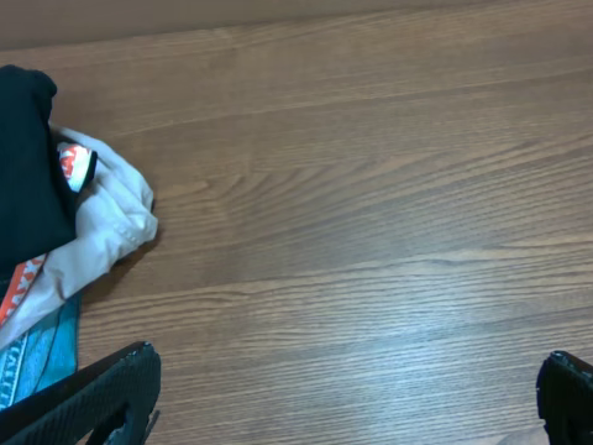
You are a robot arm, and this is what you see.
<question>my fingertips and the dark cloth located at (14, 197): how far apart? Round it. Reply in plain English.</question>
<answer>Straight-line range from the fingertips to the dark cloth located at (14, 197): 29 cm.</answer>
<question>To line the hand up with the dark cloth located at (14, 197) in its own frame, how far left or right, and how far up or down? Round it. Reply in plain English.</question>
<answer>To center the dark cloth located at (14, 197) on the tool axis, the gripper moves 22 cm left and 3 cm down.</answer>
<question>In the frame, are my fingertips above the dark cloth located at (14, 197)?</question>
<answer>No.</answer>
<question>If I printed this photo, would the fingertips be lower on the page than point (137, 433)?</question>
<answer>No.</answer>
